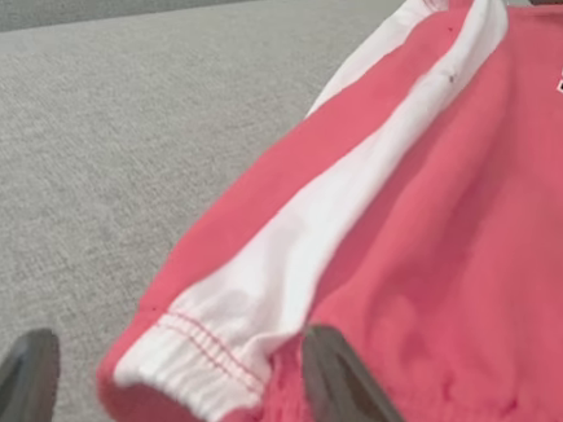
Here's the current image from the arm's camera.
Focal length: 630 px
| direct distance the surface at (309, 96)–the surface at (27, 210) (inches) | 4.7 |
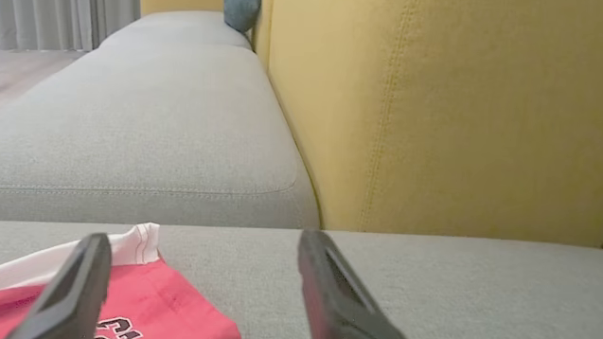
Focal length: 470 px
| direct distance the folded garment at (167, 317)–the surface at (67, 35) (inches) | 146.3 |
